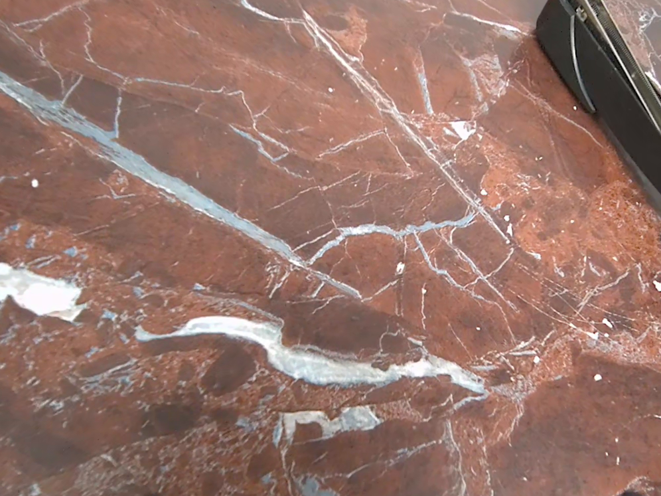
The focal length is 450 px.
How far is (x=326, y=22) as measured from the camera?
0.733 feet

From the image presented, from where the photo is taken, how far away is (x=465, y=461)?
0.159m

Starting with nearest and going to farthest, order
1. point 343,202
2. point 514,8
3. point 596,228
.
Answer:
point 343,202
point 596,228
point 514,8

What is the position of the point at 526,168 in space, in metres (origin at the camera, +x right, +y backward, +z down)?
(0.099, -0.215, -0.037)

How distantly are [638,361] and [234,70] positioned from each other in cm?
21.8

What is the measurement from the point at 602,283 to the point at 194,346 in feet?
0.595

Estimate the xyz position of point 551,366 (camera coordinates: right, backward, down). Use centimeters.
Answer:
(9.5, -17.9, 4.8)

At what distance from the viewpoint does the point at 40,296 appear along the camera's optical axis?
0.514 ft

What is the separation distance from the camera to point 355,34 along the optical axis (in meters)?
0.224

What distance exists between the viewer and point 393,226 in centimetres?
18.9

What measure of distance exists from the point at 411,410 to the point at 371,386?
0.056ft

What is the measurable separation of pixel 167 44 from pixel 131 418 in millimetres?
139

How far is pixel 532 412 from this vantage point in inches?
6.69

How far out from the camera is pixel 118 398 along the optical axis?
149 mm

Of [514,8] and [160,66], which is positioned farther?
[514,8]

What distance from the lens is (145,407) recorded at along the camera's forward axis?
0.149 m

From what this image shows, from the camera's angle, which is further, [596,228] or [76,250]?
[596,228]

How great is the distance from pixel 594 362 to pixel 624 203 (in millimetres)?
88

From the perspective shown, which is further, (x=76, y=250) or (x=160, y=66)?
(x=160, y=66)

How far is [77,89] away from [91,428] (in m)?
0.117

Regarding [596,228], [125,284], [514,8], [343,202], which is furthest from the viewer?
[514,8]

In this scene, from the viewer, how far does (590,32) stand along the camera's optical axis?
0.222m

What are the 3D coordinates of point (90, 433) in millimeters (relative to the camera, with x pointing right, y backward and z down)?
(-71, -144, 53)
